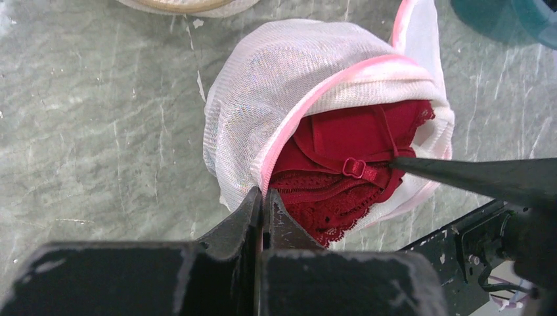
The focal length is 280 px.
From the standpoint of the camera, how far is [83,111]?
0.190m

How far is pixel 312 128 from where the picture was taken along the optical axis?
0.550 ft

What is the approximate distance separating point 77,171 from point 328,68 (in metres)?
0.176

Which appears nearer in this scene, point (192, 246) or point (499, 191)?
point (192, 246)

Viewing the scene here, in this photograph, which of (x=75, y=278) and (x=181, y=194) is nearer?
(x=75, y=278)

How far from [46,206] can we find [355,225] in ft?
0.649

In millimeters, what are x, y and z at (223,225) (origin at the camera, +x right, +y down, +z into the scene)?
(-18, 21, 93)

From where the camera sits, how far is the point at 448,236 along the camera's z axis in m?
0.354

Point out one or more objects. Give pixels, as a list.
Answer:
- red lace bra [348, 138]
- white mesh laundry bag [276, 73]

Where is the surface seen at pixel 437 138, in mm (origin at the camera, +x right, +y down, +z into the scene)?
(119, -16, 210)

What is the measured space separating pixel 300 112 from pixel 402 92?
8.0 centimetres

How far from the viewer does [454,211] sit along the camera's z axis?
0.361 metres

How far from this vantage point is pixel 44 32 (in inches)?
7.14

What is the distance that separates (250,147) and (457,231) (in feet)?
1.099

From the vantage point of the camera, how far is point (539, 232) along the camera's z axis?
0.470ft

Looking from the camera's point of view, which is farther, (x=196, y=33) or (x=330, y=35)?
(x=196, y=33)

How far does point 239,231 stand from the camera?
0.288ft

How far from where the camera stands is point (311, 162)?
0.535 ft
